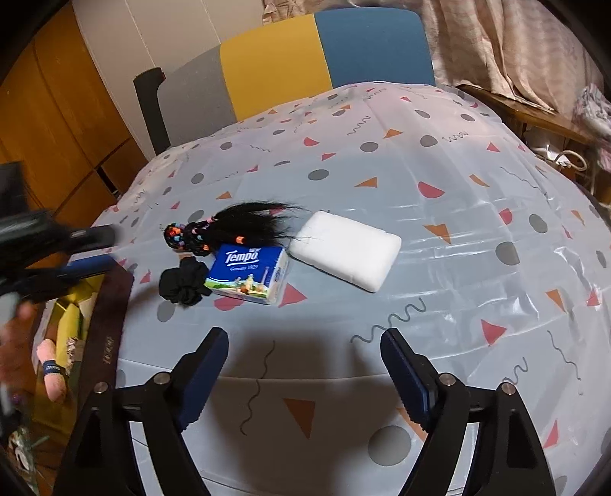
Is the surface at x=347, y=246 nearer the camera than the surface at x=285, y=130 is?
Yes.
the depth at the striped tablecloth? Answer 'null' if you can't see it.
null
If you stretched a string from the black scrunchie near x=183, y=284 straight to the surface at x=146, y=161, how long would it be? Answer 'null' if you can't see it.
Straight line: 61.7 inches.
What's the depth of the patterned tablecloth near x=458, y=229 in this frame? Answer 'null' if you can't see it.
Somewhere near 8.1 inches.
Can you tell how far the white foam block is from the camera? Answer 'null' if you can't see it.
Its depth is about 8.2 inches.
